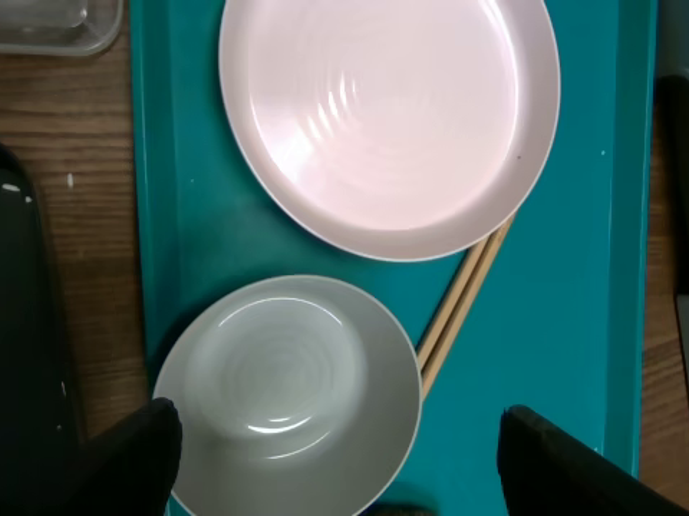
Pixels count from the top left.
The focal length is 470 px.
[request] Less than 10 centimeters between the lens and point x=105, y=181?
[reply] No.
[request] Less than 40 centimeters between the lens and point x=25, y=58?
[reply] Yes.
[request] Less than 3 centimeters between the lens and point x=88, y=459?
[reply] No.
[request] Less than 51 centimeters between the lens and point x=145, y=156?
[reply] Yes.
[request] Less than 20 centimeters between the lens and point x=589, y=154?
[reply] No.
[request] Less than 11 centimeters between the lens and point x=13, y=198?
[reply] No.
